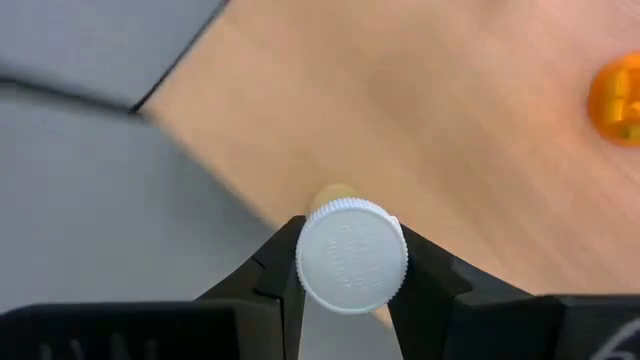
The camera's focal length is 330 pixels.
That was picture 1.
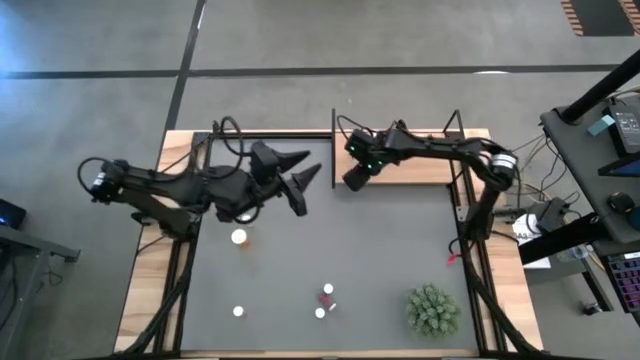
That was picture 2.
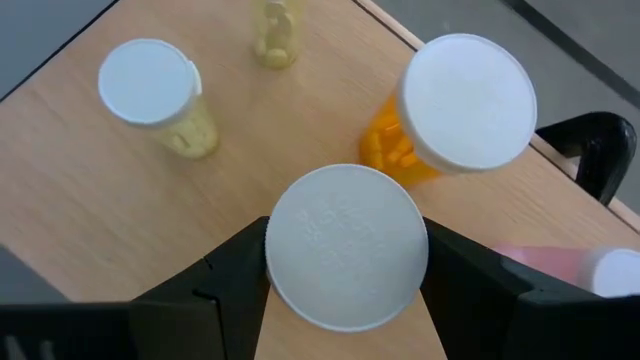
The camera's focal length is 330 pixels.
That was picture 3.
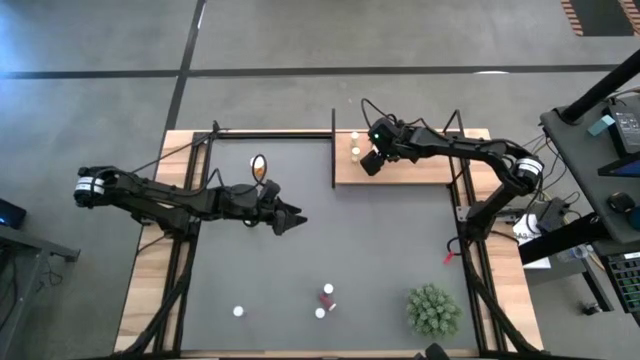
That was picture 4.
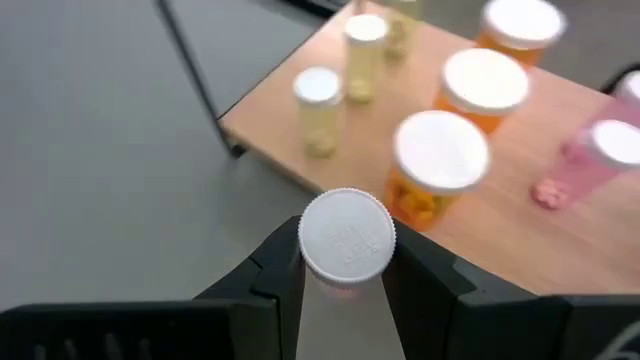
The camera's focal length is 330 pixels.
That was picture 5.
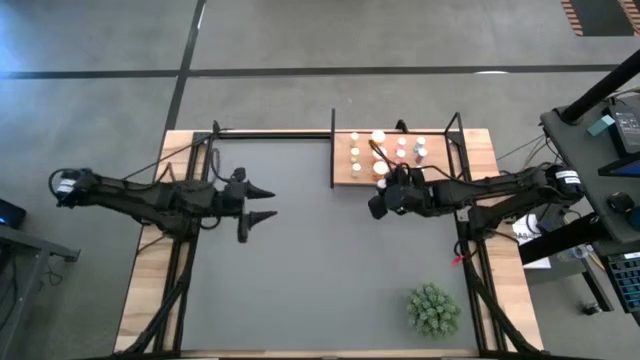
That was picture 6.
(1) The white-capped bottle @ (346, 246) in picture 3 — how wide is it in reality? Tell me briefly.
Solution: Somewhere near 4.5 centimetres.
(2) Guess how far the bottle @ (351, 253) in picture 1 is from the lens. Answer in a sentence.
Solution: I'd say 7.2 centimetres.
